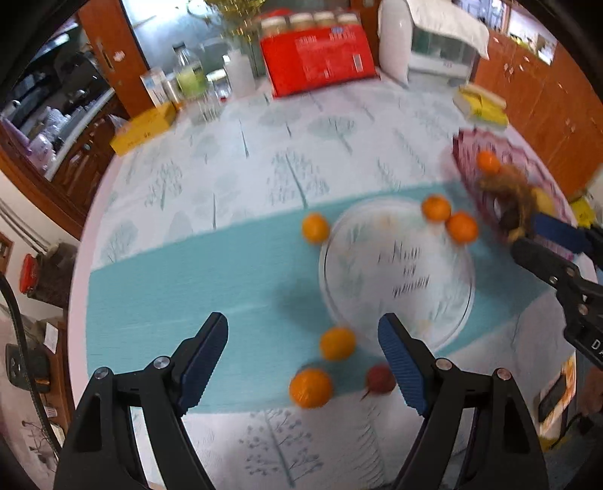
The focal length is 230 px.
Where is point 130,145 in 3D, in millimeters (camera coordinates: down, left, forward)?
(-290, 443, 436)

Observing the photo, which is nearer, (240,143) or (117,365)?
(117,365)

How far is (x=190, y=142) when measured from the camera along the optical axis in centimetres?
40.6

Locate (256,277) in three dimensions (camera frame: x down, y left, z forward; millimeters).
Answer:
(25, 51, 268)

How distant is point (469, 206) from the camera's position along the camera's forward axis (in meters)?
0.284

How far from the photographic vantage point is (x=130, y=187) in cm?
37.4

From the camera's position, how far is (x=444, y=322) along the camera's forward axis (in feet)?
0.730

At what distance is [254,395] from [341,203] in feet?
0.843

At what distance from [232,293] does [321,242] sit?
4.79 inches

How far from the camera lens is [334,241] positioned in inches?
10.99

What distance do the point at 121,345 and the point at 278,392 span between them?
235mm

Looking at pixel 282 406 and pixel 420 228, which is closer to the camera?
pixel 282 406

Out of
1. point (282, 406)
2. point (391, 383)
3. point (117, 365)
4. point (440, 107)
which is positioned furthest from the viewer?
point (440, 107)

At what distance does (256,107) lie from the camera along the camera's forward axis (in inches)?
17.18

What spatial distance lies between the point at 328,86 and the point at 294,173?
32.9 cm

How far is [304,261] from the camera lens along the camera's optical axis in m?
0.271

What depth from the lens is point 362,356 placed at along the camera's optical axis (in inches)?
8.67
